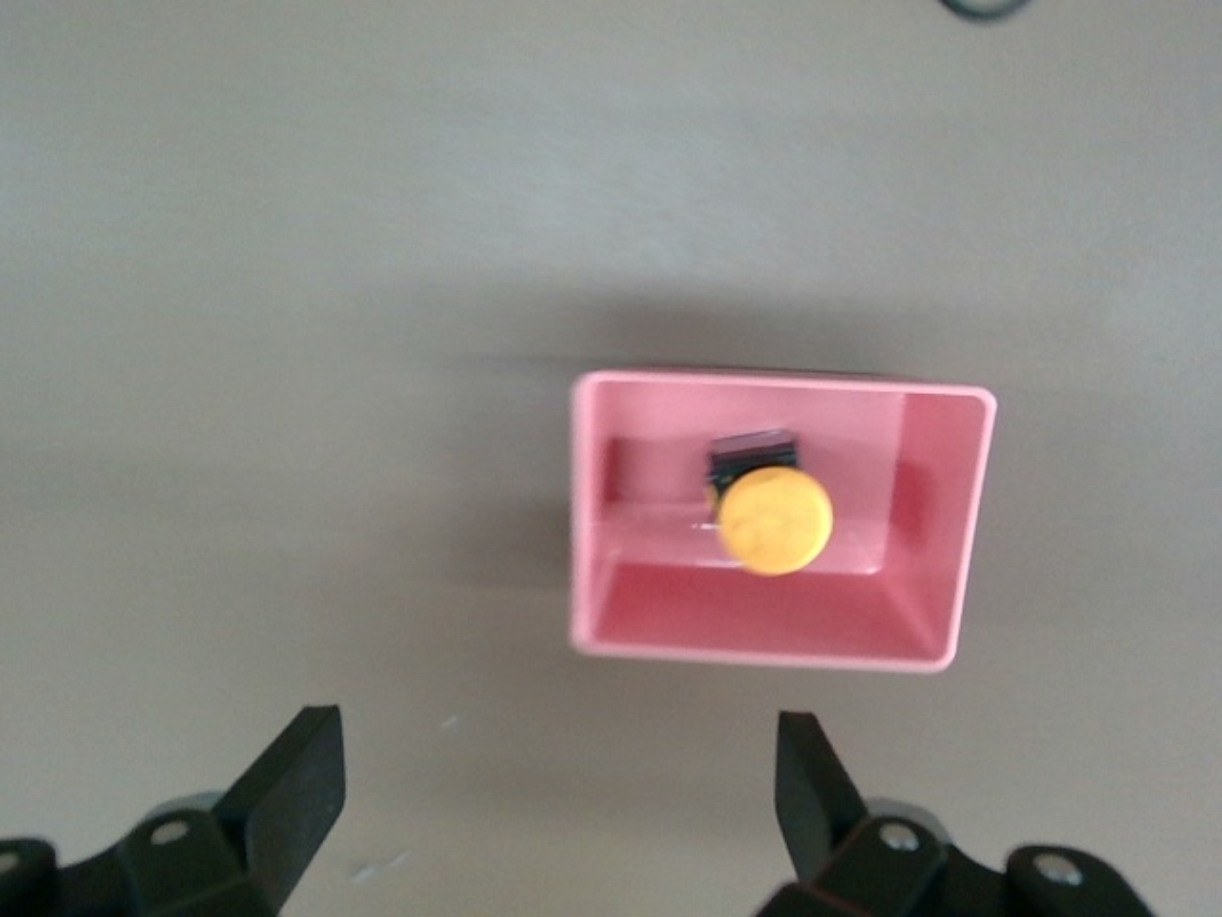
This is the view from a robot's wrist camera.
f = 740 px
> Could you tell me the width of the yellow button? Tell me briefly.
39 millimetres
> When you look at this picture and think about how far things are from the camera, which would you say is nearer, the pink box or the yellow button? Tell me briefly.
The yellow button.
